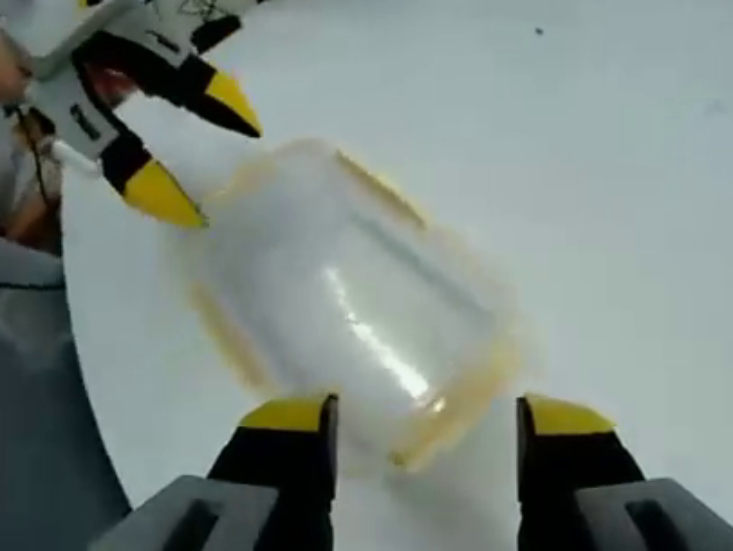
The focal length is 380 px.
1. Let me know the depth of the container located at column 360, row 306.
0.240 metres
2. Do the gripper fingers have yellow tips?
Yes, they do.
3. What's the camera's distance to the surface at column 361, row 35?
0.394 metres
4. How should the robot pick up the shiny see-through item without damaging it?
Grip it gently by its edges, since thin plastic can bend or crush if squeezed hard.
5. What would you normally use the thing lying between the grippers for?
It looks like a clear plastic container, normally used for holding things such as food.
